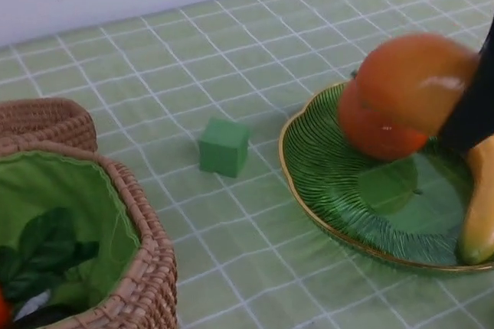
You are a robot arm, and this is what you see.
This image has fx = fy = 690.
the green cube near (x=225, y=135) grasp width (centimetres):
4.5
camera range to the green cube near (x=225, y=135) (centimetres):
61.6
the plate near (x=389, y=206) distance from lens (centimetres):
57.9
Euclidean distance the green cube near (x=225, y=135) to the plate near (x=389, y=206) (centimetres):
15.9
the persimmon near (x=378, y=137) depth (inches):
22.6
